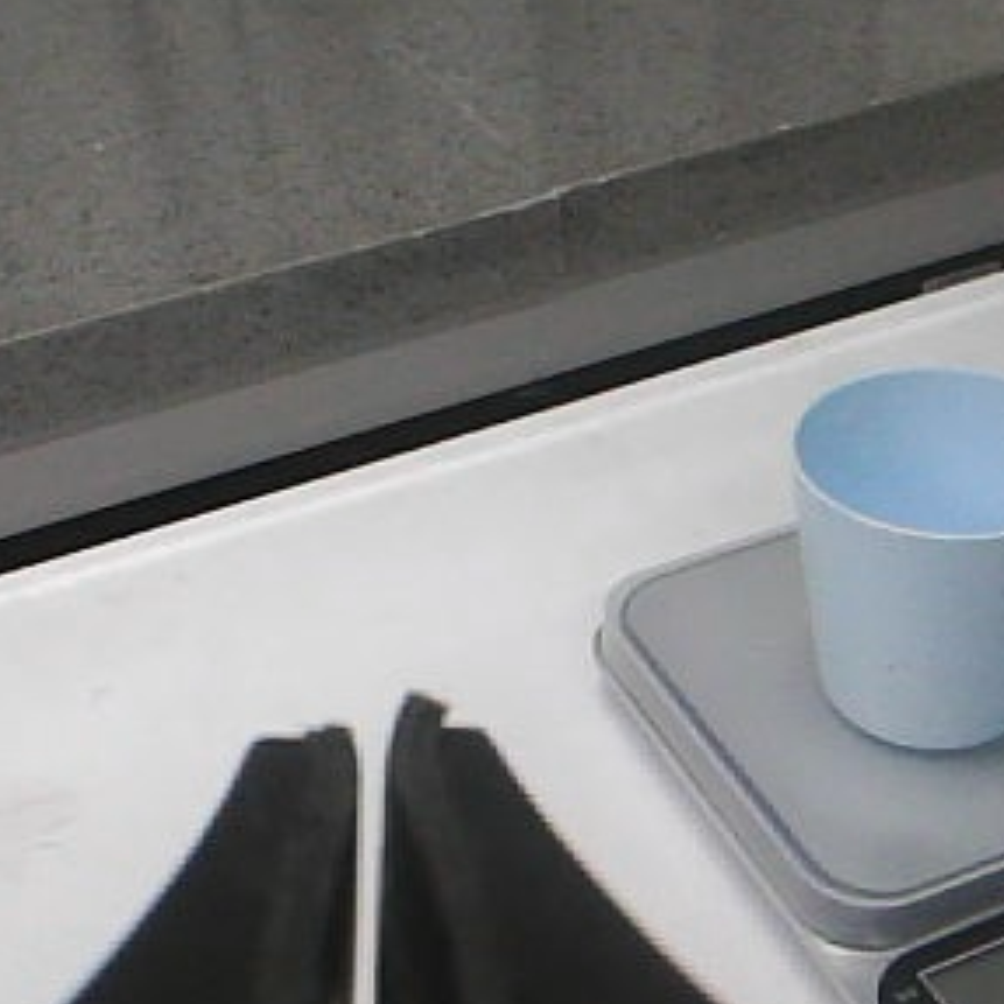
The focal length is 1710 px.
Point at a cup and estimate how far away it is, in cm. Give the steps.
Pixel: (942, 481)
Opposite edges: (946, 369), (946, 750)
Span in pixels = 750 - 369 = 381 px
Real span ≈ 10.2 cm
Distance = focal length · real span / span in pixels = 1710 · 10.2 / 381 = 45.8 cm
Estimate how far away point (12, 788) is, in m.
0.548
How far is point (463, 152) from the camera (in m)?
0.681
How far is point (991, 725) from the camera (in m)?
0.456
